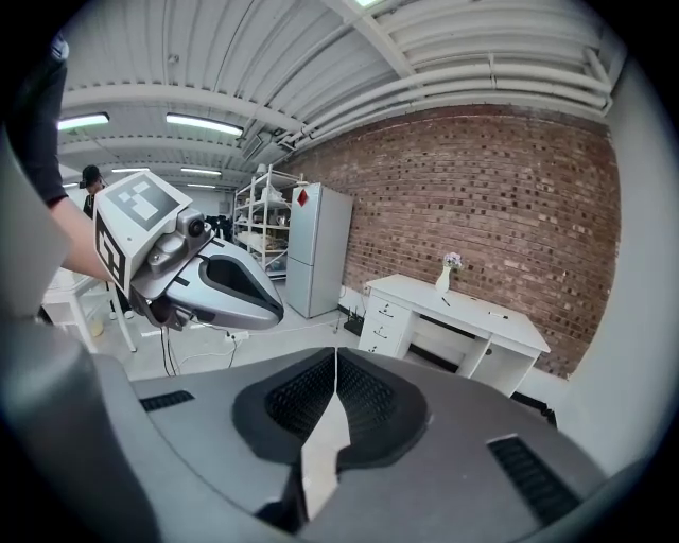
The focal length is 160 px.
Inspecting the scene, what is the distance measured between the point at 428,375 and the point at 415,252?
163.8 cm

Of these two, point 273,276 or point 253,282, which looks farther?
point 273,276

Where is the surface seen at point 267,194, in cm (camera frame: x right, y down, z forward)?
(-114.0, -122.1, 235.6)

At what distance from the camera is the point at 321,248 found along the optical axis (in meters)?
1.772

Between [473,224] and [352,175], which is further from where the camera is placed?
[352,175]

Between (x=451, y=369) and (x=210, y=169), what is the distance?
7.598 meters

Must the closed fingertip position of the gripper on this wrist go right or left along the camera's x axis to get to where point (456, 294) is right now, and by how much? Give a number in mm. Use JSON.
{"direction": "right", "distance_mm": 1002}

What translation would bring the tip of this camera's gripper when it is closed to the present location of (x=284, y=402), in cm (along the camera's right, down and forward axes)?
(-1.7, 0.6, -4.9)

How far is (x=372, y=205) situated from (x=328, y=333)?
1573 mm

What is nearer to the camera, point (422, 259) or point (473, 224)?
point (473, 224)

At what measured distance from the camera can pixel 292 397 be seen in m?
0.062

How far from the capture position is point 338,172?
7.019 feet

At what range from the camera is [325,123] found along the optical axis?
1.859 metres

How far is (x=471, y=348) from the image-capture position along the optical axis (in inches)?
39.99

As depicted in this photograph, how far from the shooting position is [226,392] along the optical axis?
0.142 feet

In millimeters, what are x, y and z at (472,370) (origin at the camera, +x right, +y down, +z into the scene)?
(841, 633, 727)

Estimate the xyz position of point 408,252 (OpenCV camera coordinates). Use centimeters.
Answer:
(72.5, -17.0, 155.8)

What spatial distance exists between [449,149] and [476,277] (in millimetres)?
1215

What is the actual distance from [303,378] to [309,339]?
5.417 ft

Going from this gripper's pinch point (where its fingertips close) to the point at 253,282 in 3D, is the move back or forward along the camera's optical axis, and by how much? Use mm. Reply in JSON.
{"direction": "forward", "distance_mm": 51}

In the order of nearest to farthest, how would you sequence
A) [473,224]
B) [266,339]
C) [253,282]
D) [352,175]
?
[253,282] < [473,224] < [266,339] < [352,175]

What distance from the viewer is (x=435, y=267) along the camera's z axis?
1379 millimetres

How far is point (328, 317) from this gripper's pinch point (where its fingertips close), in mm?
2018

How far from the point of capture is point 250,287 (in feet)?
0.518

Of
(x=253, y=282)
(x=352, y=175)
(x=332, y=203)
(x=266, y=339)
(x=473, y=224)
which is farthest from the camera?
(x=352, y=175)

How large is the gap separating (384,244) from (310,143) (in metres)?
2.365

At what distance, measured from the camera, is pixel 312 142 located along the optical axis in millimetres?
2341
